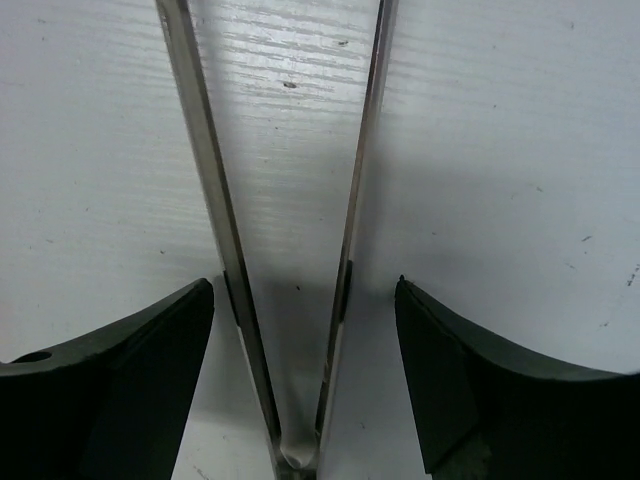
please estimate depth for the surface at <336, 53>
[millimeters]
127 millimeters.
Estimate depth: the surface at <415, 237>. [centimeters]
14.3 centimeters.
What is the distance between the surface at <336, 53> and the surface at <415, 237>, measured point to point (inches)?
2.7 inches.
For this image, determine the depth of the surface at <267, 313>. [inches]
6.0 inches.
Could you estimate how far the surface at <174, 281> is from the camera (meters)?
0.152 meters.
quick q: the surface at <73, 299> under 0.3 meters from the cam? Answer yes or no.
Yes.
